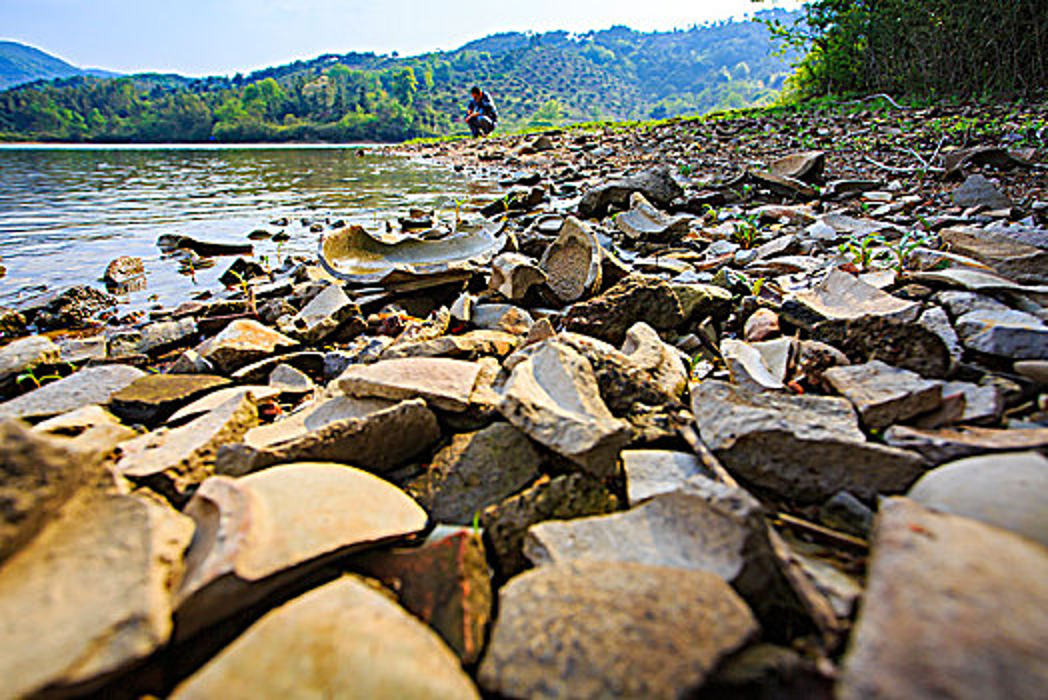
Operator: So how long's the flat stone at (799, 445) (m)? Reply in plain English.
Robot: 0.160 metres end to end.
